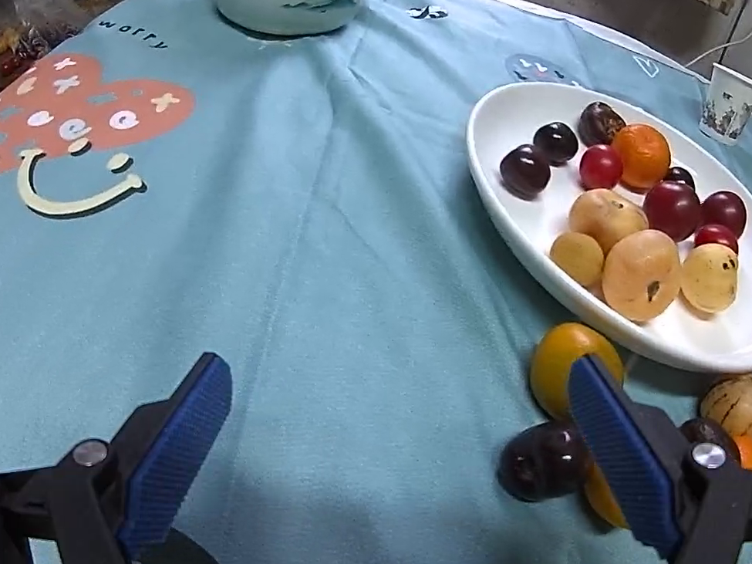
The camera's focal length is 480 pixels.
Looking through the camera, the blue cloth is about 0.218 m away.
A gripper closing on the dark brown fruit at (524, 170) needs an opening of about 0.029 m.
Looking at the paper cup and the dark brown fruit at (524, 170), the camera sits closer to the dark brown fruit.
